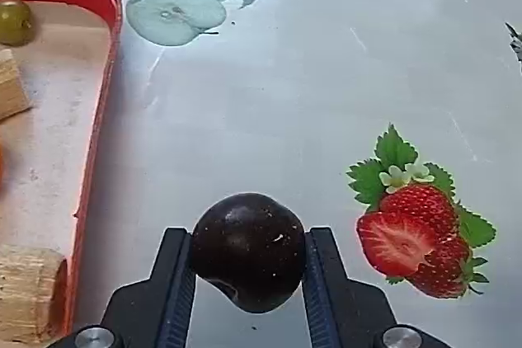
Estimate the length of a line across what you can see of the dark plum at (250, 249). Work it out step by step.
True size ≈ 2.5 cm
Edge pixels: (220, 291), (283, 206)
Size in the image = √((283 - 220)² + (291 - 206)²) = 106 px
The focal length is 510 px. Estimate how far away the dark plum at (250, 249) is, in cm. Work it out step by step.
Depth = focal length · true size / size in the image = 510 · 2.5 / 106 = 12.0 cm
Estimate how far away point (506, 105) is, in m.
0.29
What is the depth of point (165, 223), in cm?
21.1
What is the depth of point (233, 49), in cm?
28.8
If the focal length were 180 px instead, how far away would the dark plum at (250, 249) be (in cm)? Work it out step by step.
Depth = focal length · true size / size in the image = 180 · 2.5 / 106 = 4.2 cm
